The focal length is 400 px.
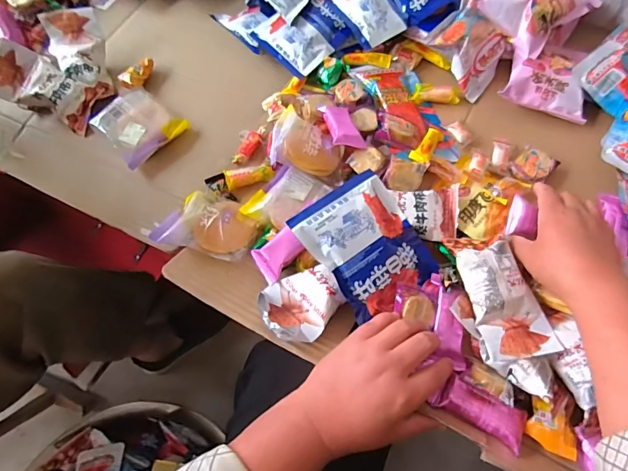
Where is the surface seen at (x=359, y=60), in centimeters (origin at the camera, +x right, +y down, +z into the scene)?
(7.1, -26.1, 58.9)

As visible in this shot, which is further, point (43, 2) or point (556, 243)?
point (43, 2)

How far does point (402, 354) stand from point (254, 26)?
1.735 ft

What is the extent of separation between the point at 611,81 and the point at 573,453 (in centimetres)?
45.7

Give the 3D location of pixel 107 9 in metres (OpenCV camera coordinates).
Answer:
(-0.350, -0.391, 0.728)

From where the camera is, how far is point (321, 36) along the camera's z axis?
584mm

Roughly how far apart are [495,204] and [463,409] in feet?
0.778

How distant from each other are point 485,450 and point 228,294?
303 mm

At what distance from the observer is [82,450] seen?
0.769 metres

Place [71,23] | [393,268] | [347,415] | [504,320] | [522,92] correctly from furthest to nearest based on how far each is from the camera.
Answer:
[71,23]
[522,92]
[393,268]
[504,320]
[347,415]

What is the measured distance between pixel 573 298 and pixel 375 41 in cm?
41.7

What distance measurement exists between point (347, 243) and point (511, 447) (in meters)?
0.247

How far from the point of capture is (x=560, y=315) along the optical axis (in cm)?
40.3

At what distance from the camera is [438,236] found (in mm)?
448

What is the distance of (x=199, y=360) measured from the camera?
0.943 m

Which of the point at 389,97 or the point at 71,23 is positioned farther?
the point at 71,23

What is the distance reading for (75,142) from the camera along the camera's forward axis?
625mm

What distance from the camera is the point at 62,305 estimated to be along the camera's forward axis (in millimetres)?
613

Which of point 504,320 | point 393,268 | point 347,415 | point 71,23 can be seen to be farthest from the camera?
point 71,23

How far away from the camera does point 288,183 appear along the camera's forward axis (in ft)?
1.673

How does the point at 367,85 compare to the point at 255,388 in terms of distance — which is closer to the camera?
the point at 255,388

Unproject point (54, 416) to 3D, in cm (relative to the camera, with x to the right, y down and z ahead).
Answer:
(-57.7, 40.6, 100.5)

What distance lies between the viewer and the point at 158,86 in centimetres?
63.7
